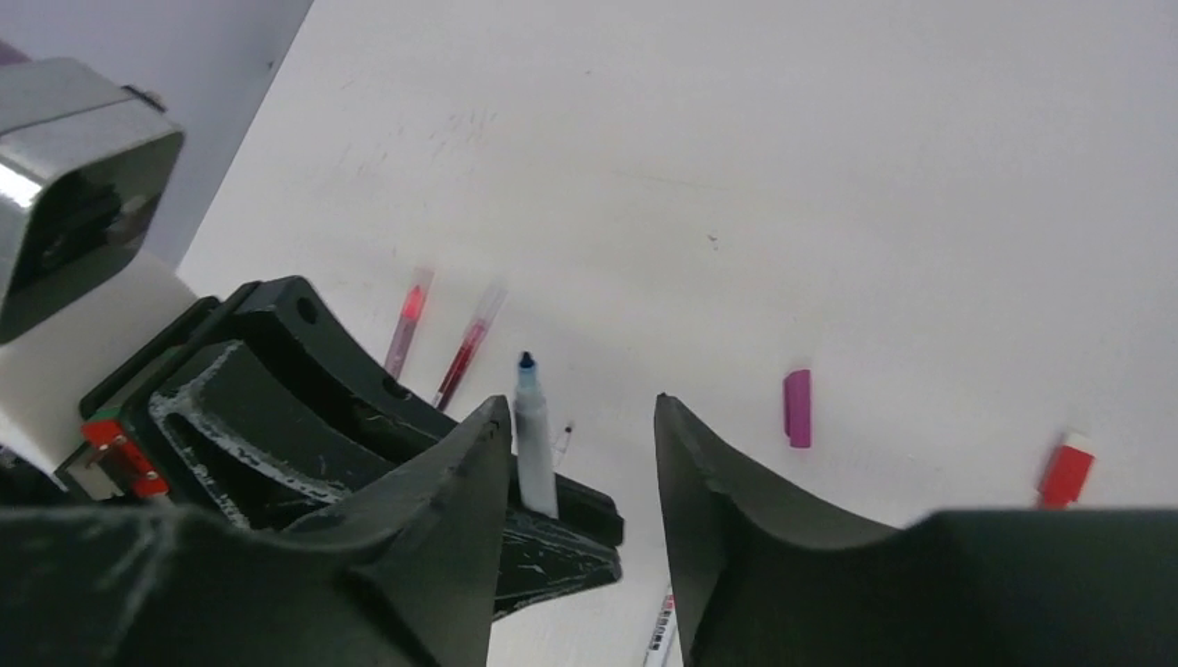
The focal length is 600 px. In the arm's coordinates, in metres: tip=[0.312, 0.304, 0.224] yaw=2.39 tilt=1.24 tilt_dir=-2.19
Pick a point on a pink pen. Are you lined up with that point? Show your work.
Pink pen: pixel (422, 277)
Where the gripper would land if lowered vertically: (719, 486)
Offset right in the image ≈ -0.209 m
Offset up in the image ≈ 0.159 m
Image right, in the arm's axes = (cos(yaw), sin(yaw)) = (cos(2.39), sin(2.39)) = (-0.731, 0.683)
Image up, in the arm's axes = (-sin(yaw), cos(yaw)) = (-0.683, -0.731)
Move = offset right × image right + offset up × image up = -0.209 × (-0.731, 0.683) + 0.159 × (-0.683, -0.731) = (0.044, -0.259) m
Target = tip + move = (0.312, 0.304) + (0.044, -0.259) = (0.356, 0.045) m
Distance to move = √(0.044² + (-0.259)²) = 0.263 m
Lined up (within 0.02 m)? 0.263 ≥ 0.02, so no
